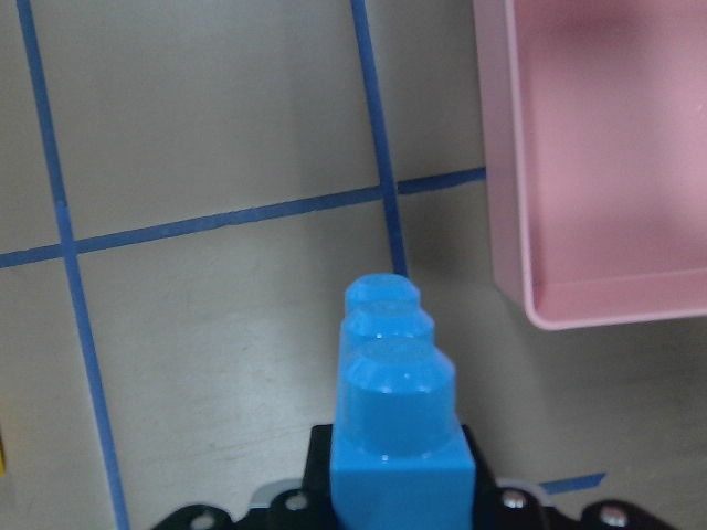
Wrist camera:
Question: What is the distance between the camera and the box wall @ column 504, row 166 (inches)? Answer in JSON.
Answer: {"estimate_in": 12}

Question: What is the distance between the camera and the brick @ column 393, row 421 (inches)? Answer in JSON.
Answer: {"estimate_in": 5}

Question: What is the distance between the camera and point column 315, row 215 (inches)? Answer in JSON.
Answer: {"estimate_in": 15}

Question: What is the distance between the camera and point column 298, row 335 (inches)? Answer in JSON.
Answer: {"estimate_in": 15}

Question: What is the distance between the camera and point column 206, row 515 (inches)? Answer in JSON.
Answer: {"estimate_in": 4}

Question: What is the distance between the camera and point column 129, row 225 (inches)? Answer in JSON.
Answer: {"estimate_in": 15}

